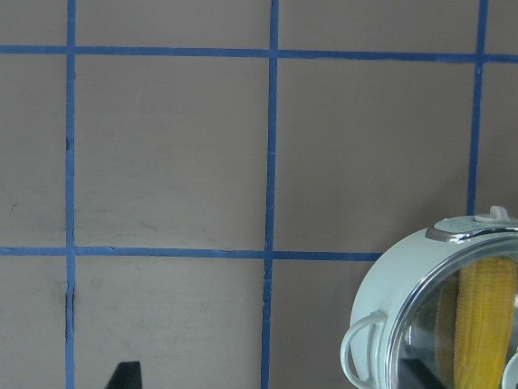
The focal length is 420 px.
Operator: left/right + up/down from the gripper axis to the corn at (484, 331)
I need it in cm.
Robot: right: 23.7 cm, down: 8.1 cm
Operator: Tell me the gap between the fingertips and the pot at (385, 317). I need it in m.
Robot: about 0.262 m
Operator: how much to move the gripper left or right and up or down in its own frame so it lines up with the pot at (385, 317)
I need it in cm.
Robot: right: 12.8 cm, down: 5.7 cm
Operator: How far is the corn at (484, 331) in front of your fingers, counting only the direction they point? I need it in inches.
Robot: about 9.7 in
